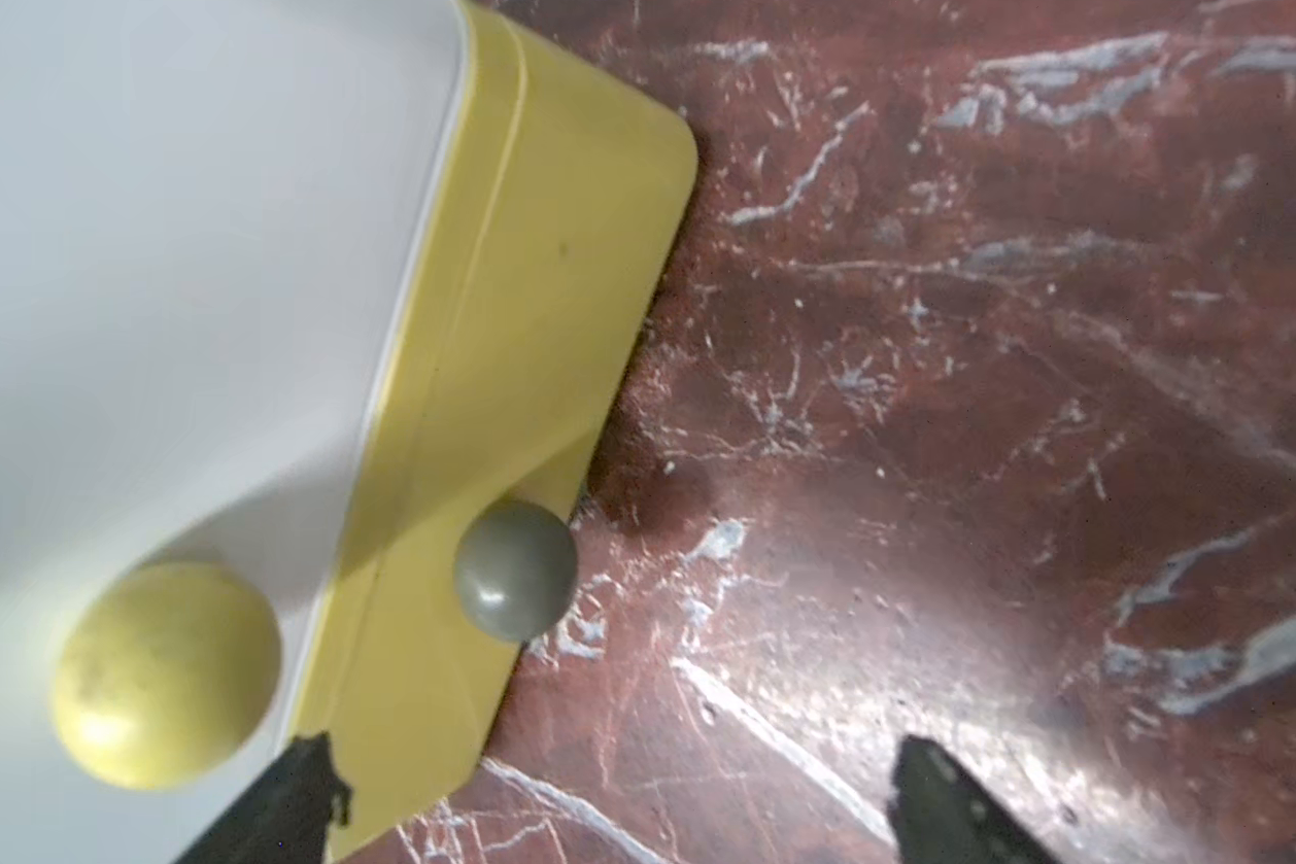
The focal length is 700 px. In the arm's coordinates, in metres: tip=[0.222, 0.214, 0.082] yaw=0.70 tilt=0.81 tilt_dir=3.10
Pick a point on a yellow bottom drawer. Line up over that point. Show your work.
Yellow bottom drawer: pixel (545, 307)
Where the gripper would land: (815, 641)
Error right in the image ≈ -0.040 m
Error up in the image ≈ 0.066 m
Image right, in the arm's axes = (cos(yaw), sin(yaw)) = (cos(0.70), sin(0.70)) = (0.765, 0.644)
Image up, in the arm's axes = (-sin(yaw), cos(yaw)) = (-0.644, 0.765)
Move = error right × image right + error up × image up = -0.040 × (0.765, 0.644) + 0.066 × (-0.644, 0.765) = (-0.073, 0.025) m
Goal = tip + move = (0.222, 0.214) + (-0.073, 0.025) = (0.149, 0.239) m
Distance to move = √((-0.073)² + 0.025²) = 0.077 m
Already lined up (within 0.02 m)? 0.077 ≥ 0.02, so no
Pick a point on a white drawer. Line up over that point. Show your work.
White drawer: pixel (148, 199)
Where the gripper would land: (815, 641)
Error right in the image ≈ -0.036 m
Error up in the image ≈ 0.069 m
Image right, in the arm's axes = (cos(yaw), sin(yaw)) = (cos(0.70), sin(0.70)) = (0.765, 0.644)
Image up, in the arm's axes = (-sin(yaw), cos(yaw)) = (-0.644, 0.765)
Move = error right × image right + error up × image up = -0.036 × (0.765, 0.644) + 0.069 × (-0.644, 0.765) = (-0.072, 0.030) m
Goal = tip + move = (0.222, 0.214) + (-0.072, 0.030) = (0.150, 0.244) m
Distance to move = √((-0.072)² + 0.030²) = 0.078 m
Already lined up (within 0.02 m)? 0.078 ≥ 0.02, so no
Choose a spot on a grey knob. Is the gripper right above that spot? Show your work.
Grey knob: pixel (514, 566)
Where the gripper would land: (815, 641)
Error right in the image ≈ -0.049 m
Error up in the image ≈ 0.015 m
Image right, in the arm's axes = (cos(yaw), sin(yaw)) = (cos(0.70), sin(0.70)) = (0.765, 0.644)
Image up, in the arm's axes = (-sin(yaw), cos(yaw)) = (-0.644, 0.765)
Move = error right × image right + error up × image up = -0.049 × (0.765, 0.644) + 0.015 × (-0.644, 0.765) = (-0.047, -0.020) m
Goal = tip + move = (0.222, 0.214) + (-0.047, -0.020) = (0.175, 0.194) m
Distance to move = √((-0.047)² + (-0.020)²) = 0.051 m
Lined up (within 0.02 m)? 0.051 ≥ 0.02, so no
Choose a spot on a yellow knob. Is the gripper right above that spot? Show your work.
Yellow knob: pixel (167, 675)
Where the gripper would land: (815, 641)
Error right in the image ≈ -0.042 m
Error up in the image ≈ 0.013 m, after correcting for the viewing angle (in raw pixels, the point is below the landing spot)
Image right, in the arm's axes = (cos(yaw), sin(yaw)) = (cos(0.70), sin(0.70)) = (0.765, 0.644)
Image up, in the arm's axes = (-sin(yaw), cos(yaw)) = (-0.644, 0.765)
Move = error right × image right + error up × image up = -0.042 × (0.765, 0.644) + 0.013 × (-0.644, 0.765) = (-0.041, -0.017) m
Goal = tip + move = (0.222, 0.214) + (-0.041, -0.017) = (0.181, 0.197) m
Distance to move = √((-0.041)² + (-0.017)²) = 0.044 m
Lined up (within 0.02 m)? 0.044 ≥ 0.02, so no
